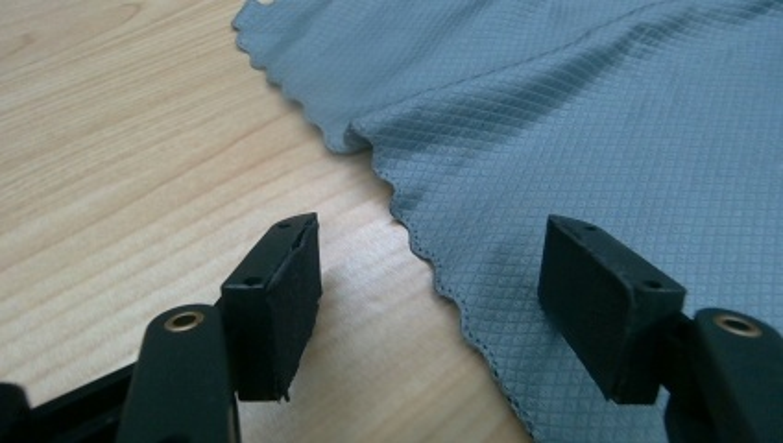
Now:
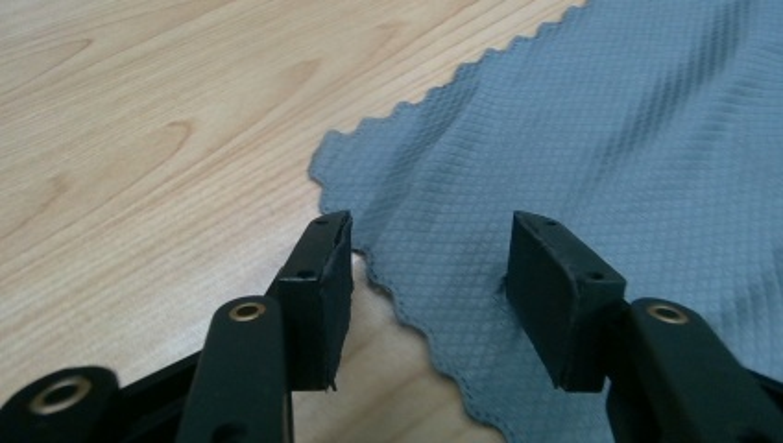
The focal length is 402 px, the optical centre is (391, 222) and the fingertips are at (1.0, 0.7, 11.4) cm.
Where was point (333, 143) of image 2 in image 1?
[254, 7]
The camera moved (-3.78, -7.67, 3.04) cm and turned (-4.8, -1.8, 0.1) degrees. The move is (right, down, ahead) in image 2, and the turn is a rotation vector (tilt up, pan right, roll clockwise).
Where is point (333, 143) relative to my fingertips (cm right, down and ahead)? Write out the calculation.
Same point in image 1: (254, 7)
Lens distortion: small
With the camera's turn undone = (254, 7) rotated by (4.8, 1.8, -0.1) degrees = (261, -36)
Disparity in y = -36 − 143 = -179 px
Pixels from centre = -36 − 222 = -258 px
Depth = (focal length × move down − pixels from centre × move ahead) ÷ disparity = (402 × (-7.67) − (-258) × 3.04) ÷ (-179) = (-3083.34 − (-784.32)) ÷ (-179) = -2299.02 ÷ (-179) = 12.8 cm
Right of the camera = (x − centre x) × depth ÷ focal length = (333 − 391) × 12.8 ÷ 402 = -1.8 cm
Down from the camera = (y − centre y) × depth ÷ focal length = (143 − 222) × 12.8 ÷ 402 = -2.5 cm
Offset = (right, down, depth) − fingertips = (-1.8, -2.5, 12.8) − (1.0, 0.7, 11.4) = (-2.8, -3.2, 1.4) cm
Between the fingers? no
